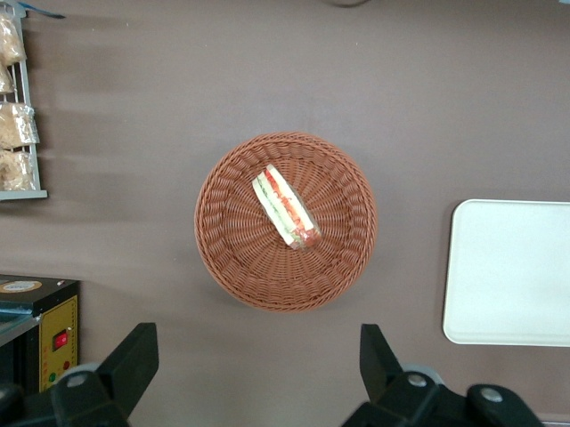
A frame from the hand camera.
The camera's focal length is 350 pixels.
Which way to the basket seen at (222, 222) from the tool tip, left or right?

left

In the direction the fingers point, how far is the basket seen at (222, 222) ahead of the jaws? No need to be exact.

43 cm

